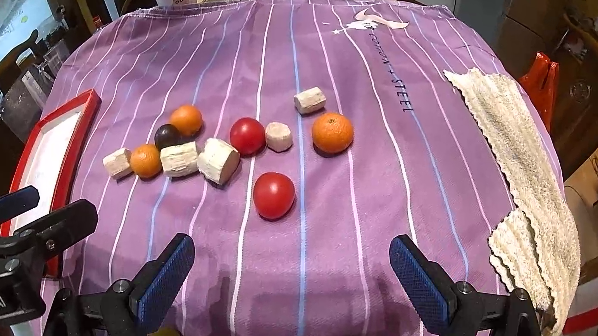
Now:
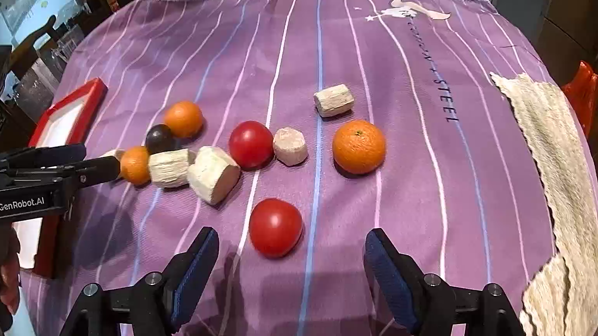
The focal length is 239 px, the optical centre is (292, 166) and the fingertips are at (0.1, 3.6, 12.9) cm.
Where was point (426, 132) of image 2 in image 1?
[386, 120]
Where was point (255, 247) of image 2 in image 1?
[258, 212]
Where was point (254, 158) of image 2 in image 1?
[251, 146]
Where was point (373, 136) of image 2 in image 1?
[343, 121]
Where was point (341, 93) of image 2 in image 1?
[316, 94]
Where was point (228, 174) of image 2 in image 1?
[232, 157]
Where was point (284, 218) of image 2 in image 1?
[281, 186]
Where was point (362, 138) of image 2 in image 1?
[334, 124]
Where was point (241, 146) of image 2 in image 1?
[240, 137]
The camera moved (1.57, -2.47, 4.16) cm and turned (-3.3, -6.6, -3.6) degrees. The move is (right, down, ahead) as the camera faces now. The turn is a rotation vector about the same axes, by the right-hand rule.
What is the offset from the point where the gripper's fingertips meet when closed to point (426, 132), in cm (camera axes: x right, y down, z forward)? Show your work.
Match in image 1: (386, 120)
Lens distortion: significant, but it mostly cancels in the depth
Without the rotation = (386, 120) rotated by (3.3, 6.6, 3.6) degrees = (424, 110)
Parallax in y = 110 - 132 = -22 px
Pixels from centre = 110 - 166 = -56 px
Depth = (focal length * move down - pixels from centre * move ahead) / parallax = (239 * (-2.47) - (-56) * 4.16) / (-22) = (-590.33 - (-232.96)) / (-22) = -357.37 / (-22) = 16.2 cm
Right of the camera ~ 10.4 cm
Down from the camera ~ -2.6 cm
Offset = (right, down, depth) - fingertips = (10.4, -2.6, 16.2) - (0.1, 3.6, 12.9) = (10.3, -6.2, 3.3) cm
Is that point where the fingertips would close? no
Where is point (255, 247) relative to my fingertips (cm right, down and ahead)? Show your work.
Match in image 1: (258, 212)
Lens distortion: small
Without the rotation = (258, 212) rotated by (3.3, 6.6, 3.6) degrees = (284, 196)
Parallax in y = 196 - 247 = -51 px
Pixels from centre = 196 - 166 = 30 px
Depth = (focal length * move down - pixels from centre * move ahead) / parallax = (239 * (-2.47) - 30 * 4.16) / (-51) = (-590.33 - 124.8) / (-51) = -715.13 / (-51) = 14.0 cm
Right of the camera ~ -2.3 cm
Down from the camera ~ 5.0 cm
Offset = (right, down, depth) - fingertips = (-2.3, 5.0, 14.0) - (0.1, 3.6, 12.9) = (-2.4, 1.4, 1.1) cm
Is that point where the fingertips would close? maybe
